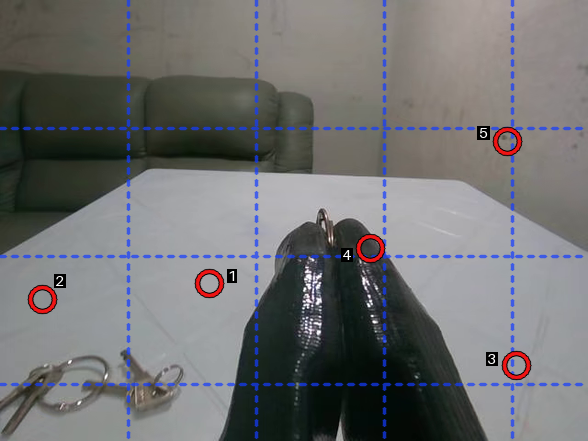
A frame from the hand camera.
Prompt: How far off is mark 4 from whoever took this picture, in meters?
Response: 0.080 m

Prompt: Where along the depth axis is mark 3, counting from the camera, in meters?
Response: 0.289 m

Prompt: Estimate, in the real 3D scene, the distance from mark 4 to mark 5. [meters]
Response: 0.926 m

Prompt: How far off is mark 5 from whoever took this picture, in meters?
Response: 0.853 m

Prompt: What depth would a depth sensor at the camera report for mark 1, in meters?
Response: 0.381 m

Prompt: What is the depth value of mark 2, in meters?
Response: 0.335 m

